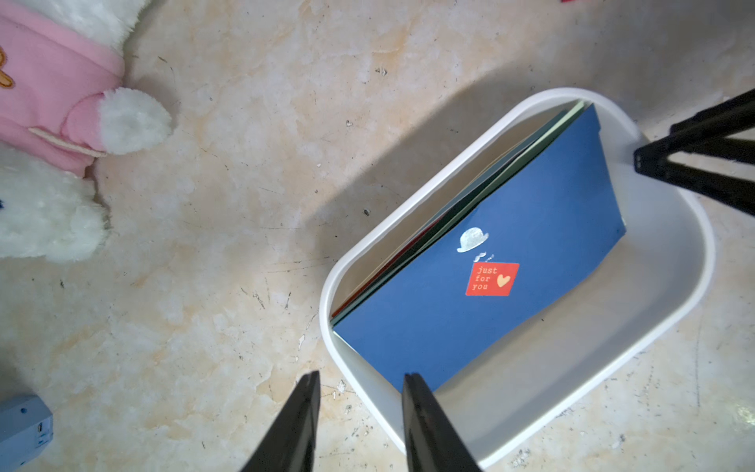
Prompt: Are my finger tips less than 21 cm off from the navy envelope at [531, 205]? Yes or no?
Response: yes

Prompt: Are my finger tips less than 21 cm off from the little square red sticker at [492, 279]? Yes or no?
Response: yes

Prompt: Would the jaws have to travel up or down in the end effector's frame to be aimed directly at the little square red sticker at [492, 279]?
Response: down

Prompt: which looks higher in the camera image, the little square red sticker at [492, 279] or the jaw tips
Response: the little square red sticker at [492, 279]

